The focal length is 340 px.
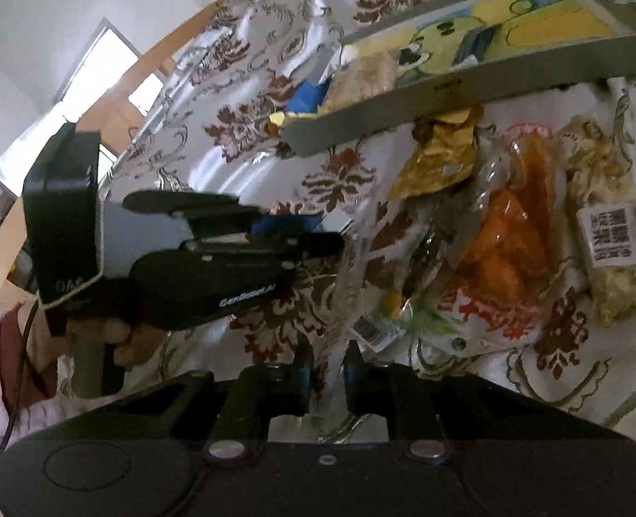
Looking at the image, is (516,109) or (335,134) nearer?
(516,109)

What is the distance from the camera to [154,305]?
147mm

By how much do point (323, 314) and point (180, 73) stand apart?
26.48 inches

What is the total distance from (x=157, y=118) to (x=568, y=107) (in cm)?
61.4

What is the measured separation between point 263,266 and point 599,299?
0.17m

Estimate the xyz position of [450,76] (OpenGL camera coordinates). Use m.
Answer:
(0.098, 0.137, -0.218)

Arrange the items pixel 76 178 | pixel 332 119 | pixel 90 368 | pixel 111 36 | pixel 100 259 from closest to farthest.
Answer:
pixel 76 178 < pixel 100 259 < pixel 90 368 < pixel 332 119 < pixel 111 36

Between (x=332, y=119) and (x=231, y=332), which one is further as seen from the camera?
(x=332, y=119)

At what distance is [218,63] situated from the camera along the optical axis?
1.951ft

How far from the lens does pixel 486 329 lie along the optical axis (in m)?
0.16

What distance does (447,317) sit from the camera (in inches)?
6.85

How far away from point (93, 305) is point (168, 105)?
53.7cm

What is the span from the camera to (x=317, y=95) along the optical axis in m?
0.37

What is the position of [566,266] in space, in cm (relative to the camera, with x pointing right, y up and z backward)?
(12.6, -0.3, -14.2)

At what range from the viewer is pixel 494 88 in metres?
0.21

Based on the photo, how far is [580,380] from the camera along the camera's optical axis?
11.2 centimetres

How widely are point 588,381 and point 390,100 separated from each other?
0.24 metres

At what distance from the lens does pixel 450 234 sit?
18.1 centimetres

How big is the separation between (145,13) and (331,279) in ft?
5.17

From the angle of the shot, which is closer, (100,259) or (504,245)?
(100,259)

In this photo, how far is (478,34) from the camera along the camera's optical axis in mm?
268

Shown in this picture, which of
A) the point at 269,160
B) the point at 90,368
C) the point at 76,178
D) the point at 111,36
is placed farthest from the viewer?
the point at 111,36

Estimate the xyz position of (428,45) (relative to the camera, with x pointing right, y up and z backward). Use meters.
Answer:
(0.132, 0.262, -0.345)
